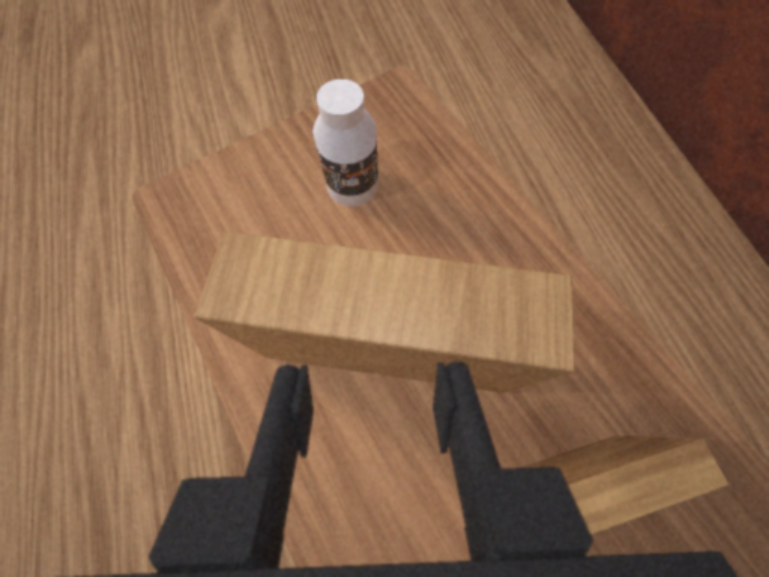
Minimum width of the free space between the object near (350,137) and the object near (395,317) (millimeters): 91 mm
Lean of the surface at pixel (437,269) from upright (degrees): 90°
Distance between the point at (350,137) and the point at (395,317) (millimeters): 143 mm
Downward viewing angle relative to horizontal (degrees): 69°
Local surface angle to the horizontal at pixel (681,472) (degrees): 0°
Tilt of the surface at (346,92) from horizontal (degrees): 0°
